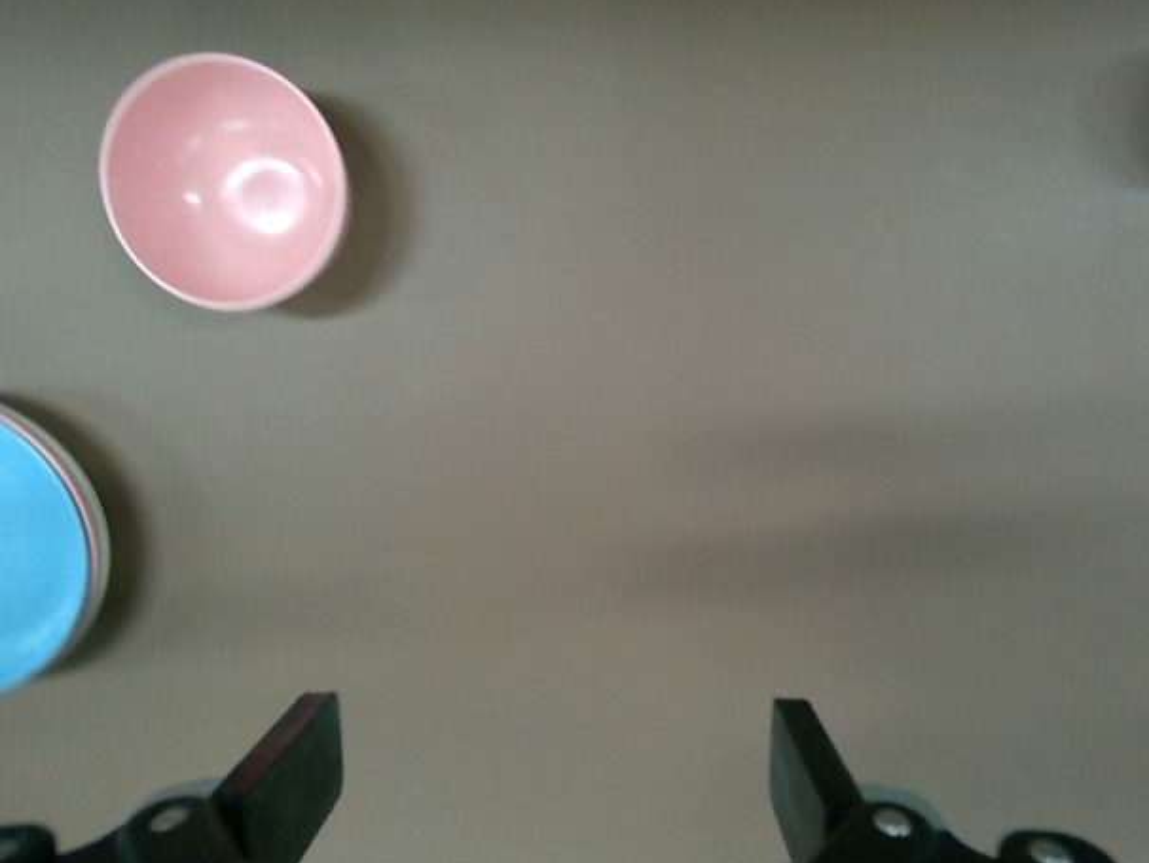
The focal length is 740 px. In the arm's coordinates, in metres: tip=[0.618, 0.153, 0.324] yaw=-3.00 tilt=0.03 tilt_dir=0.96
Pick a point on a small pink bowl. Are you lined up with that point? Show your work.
Small pink bowl: at (224, 190)
Spot straight below the gripper: (602, 470)
Gap right in the picture ≈ -0.228 m
Gap up in the picture ≈ 0.178 m
Picture right, in the arm's axes = (cos(yaw), sin(yaw)) = (cos(-3.00), sin(-3.00)) = (-0.990, -0.141)
Picture up, in the arm's axes = (-sin(yaw), cos(yaw)) = (0.141, -0.990)
Move = gap right · picture right + gap up · picture up = -0.228 · (-0.990, -0.141) + 0.178 · (0.141, -0.990) = (0.251, -0.144) m
New position = tip + move = (0.618, 0.153) + (0.251, -0.144) = (0.869, 0.009) m
Distance to move = √(0.251² + (-0.144)²) = 0.289 m
Lined up (within 0.02 m)? 0.289 ≥ 0.02, so no
